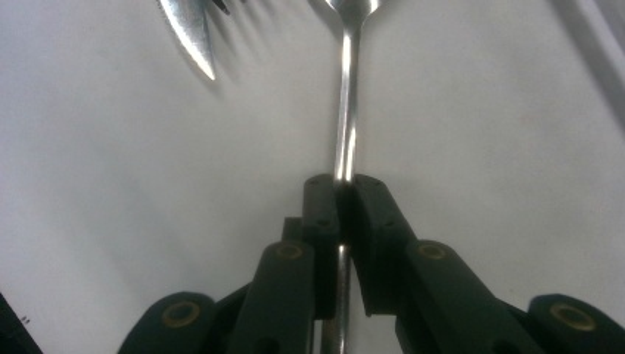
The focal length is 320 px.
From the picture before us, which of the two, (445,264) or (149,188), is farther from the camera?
(149,188)

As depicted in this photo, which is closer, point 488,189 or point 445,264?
point 445,264

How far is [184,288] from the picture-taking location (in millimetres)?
114

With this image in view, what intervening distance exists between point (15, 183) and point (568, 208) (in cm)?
19.3

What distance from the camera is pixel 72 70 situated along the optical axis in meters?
0.108

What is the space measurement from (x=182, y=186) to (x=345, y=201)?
57mm

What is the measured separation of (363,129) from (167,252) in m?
0.081

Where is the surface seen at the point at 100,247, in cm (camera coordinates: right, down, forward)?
(-7.5, 2.5, 11.3)

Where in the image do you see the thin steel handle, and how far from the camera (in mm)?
(345, 118), 108 mm

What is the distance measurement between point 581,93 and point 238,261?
13.0 cm

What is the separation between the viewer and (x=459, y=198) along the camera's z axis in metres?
0.110

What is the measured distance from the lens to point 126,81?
0.108 metres

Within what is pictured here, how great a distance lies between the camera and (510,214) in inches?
4.34

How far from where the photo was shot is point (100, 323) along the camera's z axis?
116 mm

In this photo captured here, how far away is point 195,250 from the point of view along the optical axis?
113mm

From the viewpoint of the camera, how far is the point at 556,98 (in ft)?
0.349

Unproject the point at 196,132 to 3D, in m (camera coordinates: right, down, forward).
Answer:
(-0.039, -0.016, 0.109)
